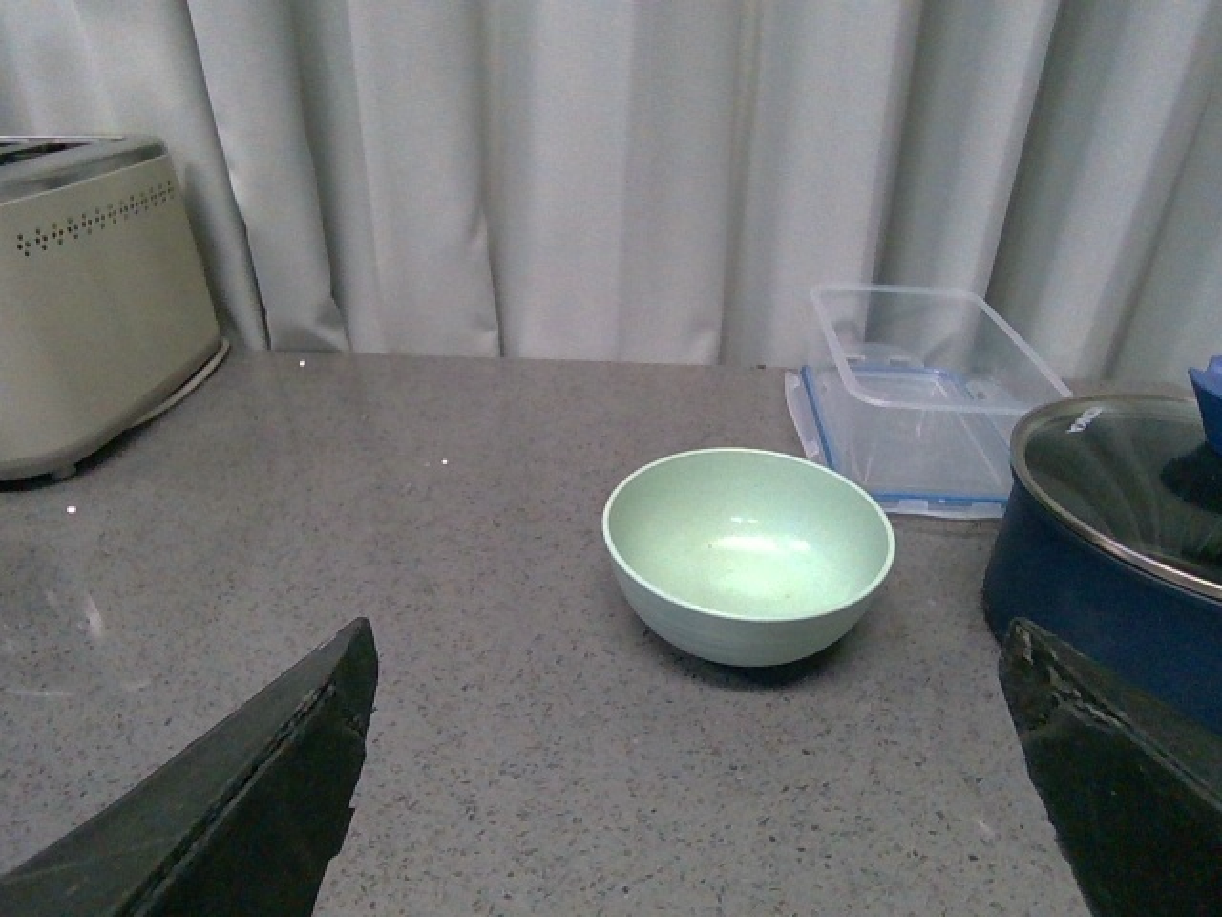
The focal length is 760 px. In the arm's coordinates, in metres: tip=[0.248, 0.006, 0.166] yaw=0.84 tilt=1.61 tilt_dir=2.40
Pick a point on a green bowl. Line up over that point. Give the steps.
Green bowl: at (753, 554)
Where the gripper would land: below the image
Offset right in the image ≈ 0.066 m
Offset up in the image ≈ 0.267 m
Image right, in the arm's axes = (cos(yaw), sin(yaw)) = (cos(0.84), sin(0.84)) = (0.667, 0.745)
Image up, in the arm's axes = (-sin(yaw), cos(yaw)) = (-0.745, 0.667)
Move = offset right * image right + offset up * image up = 0.066 * (0.667, 0.745) + 0.267 * (-0.745, 0.667) = (-0.155, 0.227) m
New position = tip + move = (0.248, 0.006) + (-0.155, 0.227) = (0.093, 0.233) m
Distance to move = sqrt((-0.155)^2 + 0.227^2) = 0.275 m
Lined up before moving (within 0.02 m)? 0.275 >= 0.02, so no
